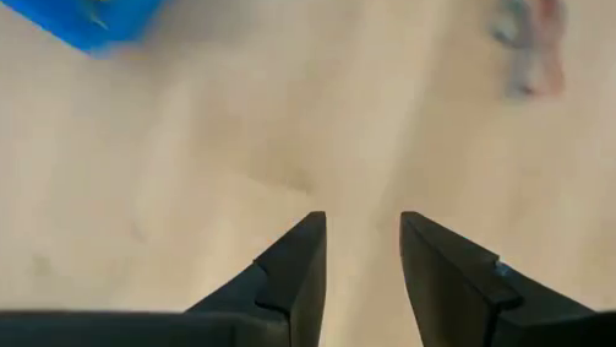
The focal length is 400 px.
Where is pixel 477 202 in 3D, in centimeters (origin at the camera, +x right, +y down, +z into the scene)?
(10.8, 1.9, 24.9)

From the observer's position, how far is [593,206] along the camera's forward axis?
0.846 feet

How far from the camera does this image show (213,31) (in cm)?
22.5

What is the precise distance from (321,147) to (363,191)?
0.121 ft

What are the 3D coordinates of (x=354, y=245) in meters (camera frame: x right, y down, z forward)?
(0.029, 0.044, 0.242)

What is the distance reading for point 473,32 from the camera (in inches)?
9.49

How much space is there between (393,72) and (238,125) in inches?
3.86

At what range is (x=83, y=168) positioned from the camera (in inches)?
8.78

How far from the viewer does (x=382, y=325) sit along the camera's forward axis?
0.248m

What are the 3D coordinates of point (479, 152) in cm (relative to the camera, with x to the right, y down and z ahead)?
(10.9, -1.3, 24.7)

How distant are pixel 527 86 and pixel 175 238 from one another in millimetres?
237

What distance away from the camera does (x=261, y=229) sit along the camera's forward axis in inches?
9.27

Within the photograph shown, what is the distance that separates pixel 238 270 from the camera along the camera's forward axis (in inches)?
9.29

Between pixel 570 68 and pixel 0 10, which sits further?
pixel 570 68

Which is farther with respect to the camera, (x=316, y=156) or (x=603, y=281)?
(x=603, y=281)

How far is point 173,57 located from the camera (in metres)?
0.224

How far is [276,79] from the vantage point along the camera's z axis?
0.756 feet

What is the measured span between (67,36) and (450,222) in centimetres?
22.3

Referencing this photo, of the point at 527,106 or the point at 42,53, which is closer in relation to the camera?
the point at 42,53

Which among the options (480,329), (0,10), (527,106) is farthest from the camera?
(527,106)

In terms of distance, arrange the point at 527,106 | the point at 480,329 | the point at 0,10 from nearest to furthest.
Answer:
the point at 480,329 < the point at 0,10 < the point at 527,106

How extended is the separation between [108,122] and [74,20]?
0.215 ft

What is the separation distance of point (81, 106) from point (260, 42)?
104 millimetres
